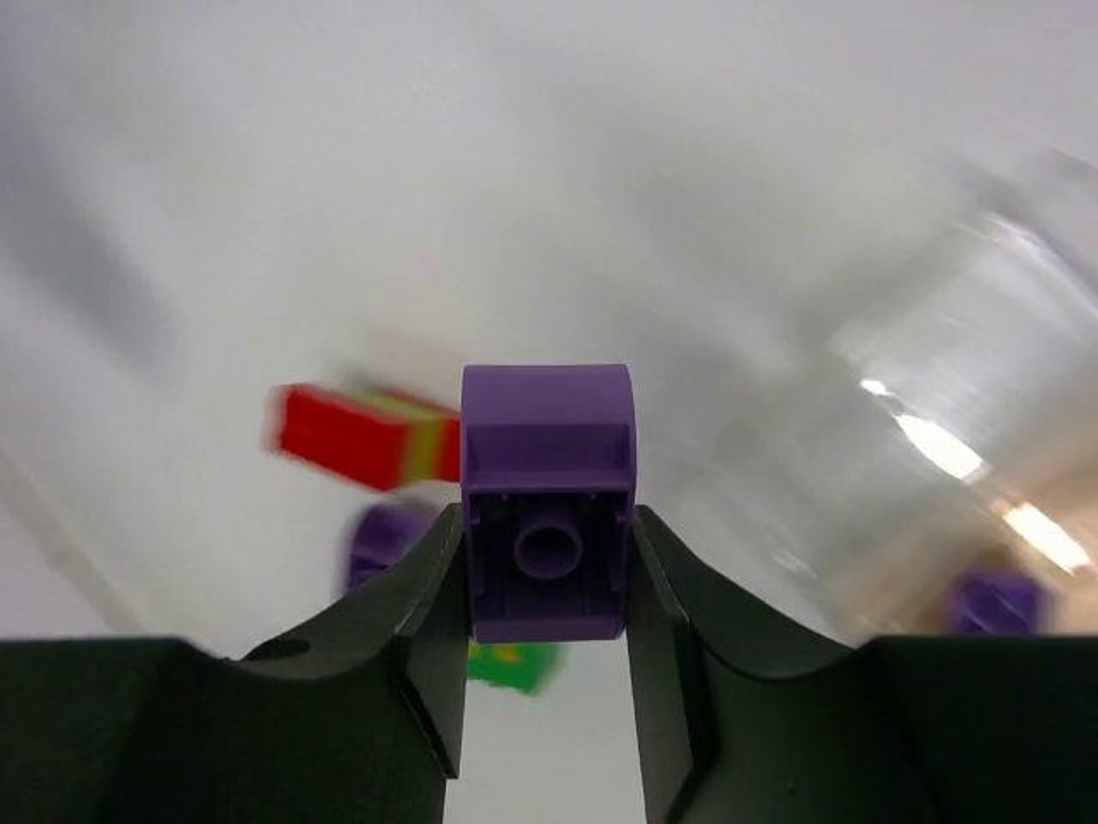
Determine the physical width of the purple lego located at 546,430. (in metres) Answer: It's about 0.032 metres across.
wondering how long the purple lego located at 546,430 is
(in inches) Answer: That's around 2.2 inches.
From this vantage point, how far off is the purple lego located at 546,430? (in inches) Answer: Maybe 5.0 inches.
